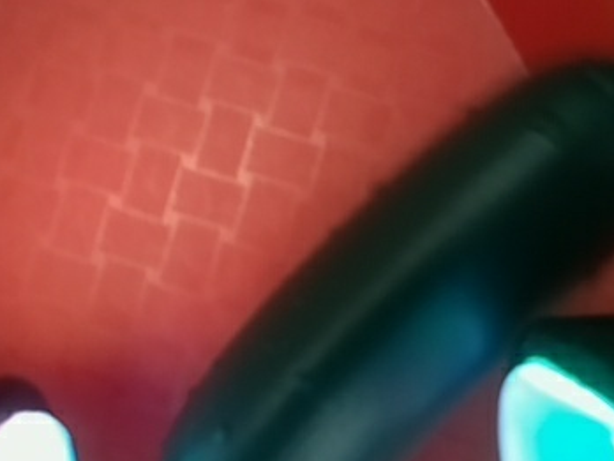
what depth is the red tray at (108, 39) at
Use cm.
9.5 cm
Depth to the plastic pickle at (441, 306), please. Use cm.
8.0 cm
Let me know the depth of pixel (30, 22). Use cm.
9.5 cm
